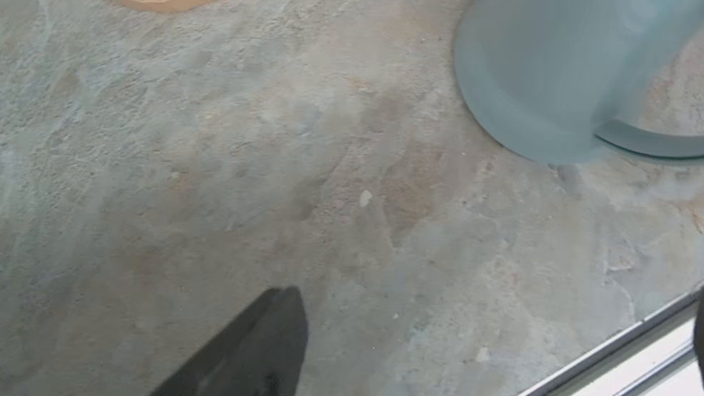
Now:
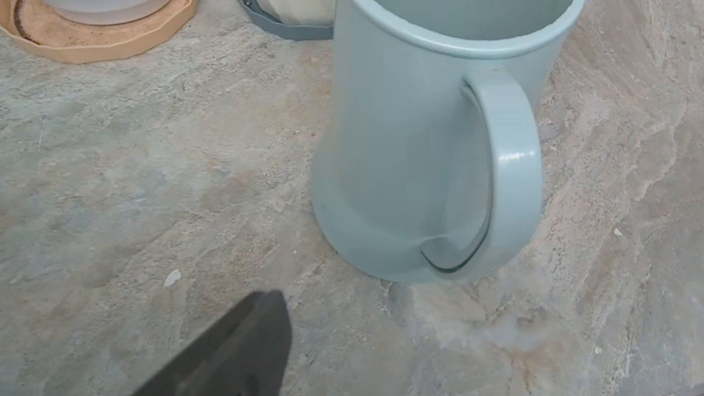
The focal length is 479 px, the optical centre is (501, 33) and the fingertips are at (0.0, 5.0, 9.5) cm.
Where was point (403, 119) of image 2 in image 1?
[625, 29]
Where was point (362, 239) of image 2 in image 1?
[536, 134]
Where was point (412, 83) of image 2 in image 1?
out of view
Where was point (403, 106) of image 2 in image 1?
[633, 13]
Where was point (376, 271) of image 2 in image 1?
[546, 157]
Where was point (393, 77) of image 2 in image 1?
out of view
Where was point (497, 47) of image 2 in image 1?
out of view
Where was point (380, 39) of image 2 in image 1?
out of view
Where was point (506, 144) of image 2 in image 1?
out of view
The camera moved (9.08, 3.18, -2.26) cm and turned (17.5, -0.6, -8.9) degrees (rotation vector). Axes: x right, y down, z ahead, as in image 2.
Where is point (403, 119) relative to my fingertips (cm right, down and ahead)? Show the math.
Match in image 1: (625, 29)
Lens distortion: small
Without the rotation = (625, 29) rotated by (-17.5, 0.6, 8.9) degrees = (624, 201)
Disparity in x = 624 − 403 = 221 px
Pixels from centre = 624 − 501 = 123 px
Depth = (focal length × move right − pixels from centre × move ahead) / disparity = (479 × 9.08 − 123 × (-2.26)) / 221 = (4349.32 − (-277.98)) / 221 = 4627.3 / 221 = 20.9 cm
Right of the camera ≈ -4.3 cm
Down from the camera ≈ 3.5 cm
From the fingertips = (right, down, depth) − fingertips = (-4.3, 3.5, 20.9) − (0.0, 5.0, 9.5) = (-4.3, -1.5, 11.4) cm
Between the fingers? no
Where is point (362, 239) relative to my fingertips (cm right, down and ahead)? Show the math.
Match in image 1: (536, 134)
Lens distortion: small
Without the rotation = (536, 134) rotated by (-17.5, 0.6, 8.9) degrees = (515, 308)
Disparity in x = 515 − 362 = 153 px
Pixels from centre = 515 − 501 = 14 px
Depth = (focal length × move right − pixels from centre × move ahead) / disparity = (479 × 9.08 − 14 × (-2.26)) / 153 = (4349.32 − (-31.64)) / 153 = 4380.96 / 153 = 28.6 cm
Right of the camera ≈ -8.3 cm
Down from the camera ≈ 11.4 cm
From the fingertips = (right, down, depth) − fingertips = (-8.3, 11.4, 28.6) − (0.0, 5.0, 9.5) = (-8.3, 6.4, 19.1) cm
Between the fingers? no
